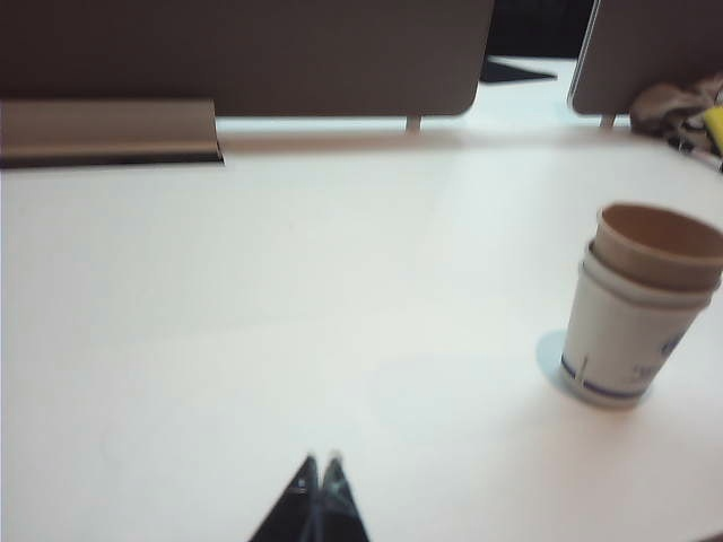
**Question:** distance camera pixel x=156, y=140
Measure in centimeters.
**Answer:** 68 cm

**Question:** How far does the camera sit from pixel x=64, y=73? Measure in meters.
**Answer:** 0.64 m

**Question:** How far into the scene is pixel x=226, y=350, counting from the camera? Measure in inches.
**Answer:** 14 in

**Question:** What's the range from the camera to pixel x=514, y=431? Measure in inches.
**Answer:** 12 in

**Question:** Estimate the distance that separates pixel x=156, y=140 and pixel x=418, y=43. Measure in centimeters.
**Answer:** 40 cm

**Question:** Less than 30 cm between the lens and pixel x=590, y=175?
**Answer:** no

